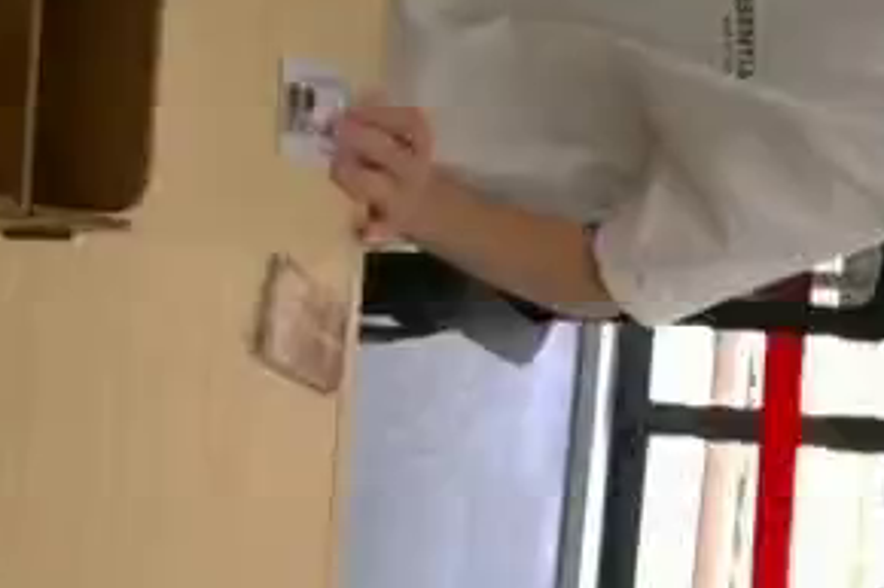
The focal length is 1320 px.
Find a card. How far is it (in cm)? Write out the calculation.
Position in the image: (312, 86)
Edge pixels: (317, 65), (317, 166)
Span in the image = 166 − 65 = 101 px
Actual span ≈ 5.4 cm
Distance from the camera = focal length × actual span ÷ span in the image = 1320 × 5.4 ÷ 101 = 70.6 cm
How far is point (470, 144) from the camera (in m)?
1.090
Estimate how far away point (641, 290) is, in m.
1.049
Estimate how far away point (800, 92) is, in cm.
100.1
